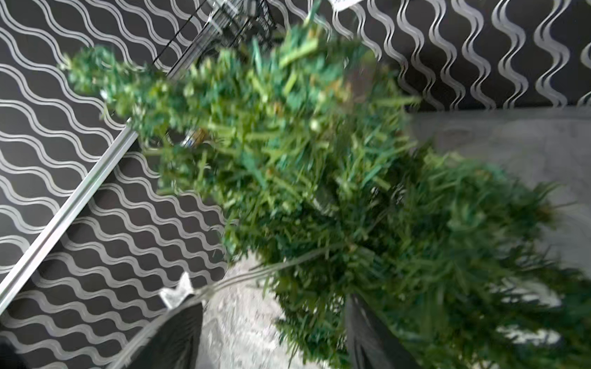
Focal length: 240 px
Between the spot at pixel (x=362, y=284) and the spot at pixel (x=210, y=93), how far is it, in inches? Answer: 5.2 inches
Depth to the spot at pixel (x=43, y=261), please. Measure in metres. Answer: 0.449 metres
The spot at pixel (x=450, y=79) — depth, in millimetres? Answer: 461 millimetres
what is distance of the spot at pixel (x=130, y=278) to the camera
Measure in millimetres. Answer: 560 millimetres
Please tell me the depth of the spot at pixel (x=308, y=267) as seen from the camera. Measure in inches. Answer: 5.6 inches
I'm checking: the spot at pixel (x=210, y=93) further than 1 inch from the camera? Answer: yes
